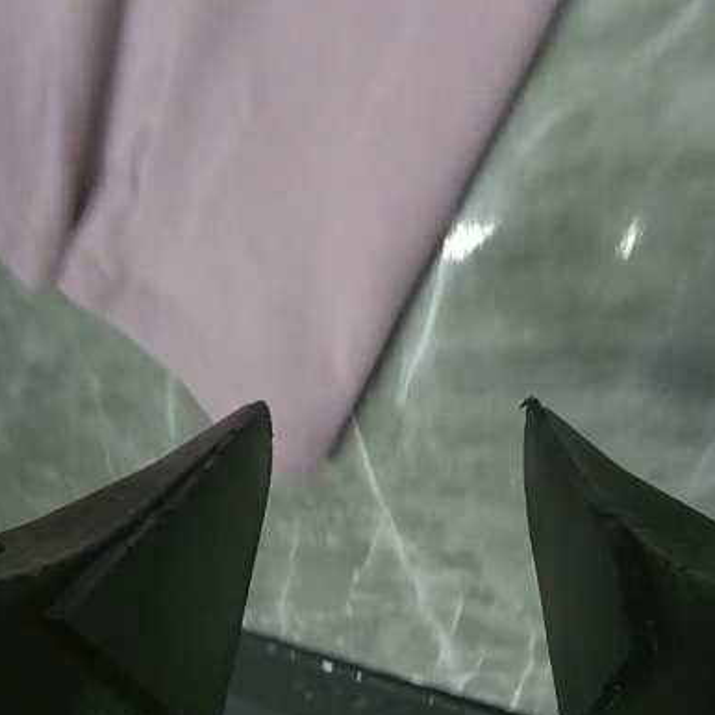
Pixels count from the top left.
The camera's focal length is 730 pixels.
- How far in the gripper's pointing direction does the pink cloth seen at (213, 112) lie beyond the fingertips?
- Estimated 8.5 centimetres.
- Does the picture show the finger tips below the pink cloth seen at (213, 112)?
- Yes.
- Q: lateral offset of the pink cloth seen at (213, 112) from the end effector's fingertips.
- 4.9 centimetres to the left, more or less.
